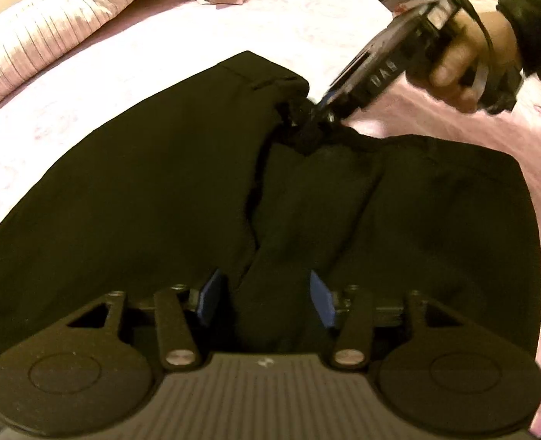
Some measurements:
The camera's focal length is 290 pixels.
Camera-to-point at (174,217) range, in centimeters? Answer in JSON. -> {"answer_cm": 19.5}
From the camera, how far is the point at (304,15), in centimeters? Answer in JSON. -> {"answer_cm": 38.3}
Which of the point at (238,64) or the point at (434,6) is the shorter distance from the camera? Answer in JSON. -> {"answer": "point at (434,6)"}
Which one is farther, camera-wise: the point at (243,8) or the point at (128,307)? Answer in JSON. -> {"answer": "point at (243,8)"}
Work out how far the point at (107,44) is from the camera's viewpoint. Give it in centimeters. Answer in JSON. -> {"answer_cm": 35.0}
I'm wondering how far the point at (304,15) is from the point at (243,8). Give it in centimeters. Answer in JSON. -> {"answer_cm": 10.8}
What's the as-the-crow-flies distance from the point at (434,6) to the point at (128,307), in centimeters? Answer in JSON. -> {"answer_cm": 23.7}
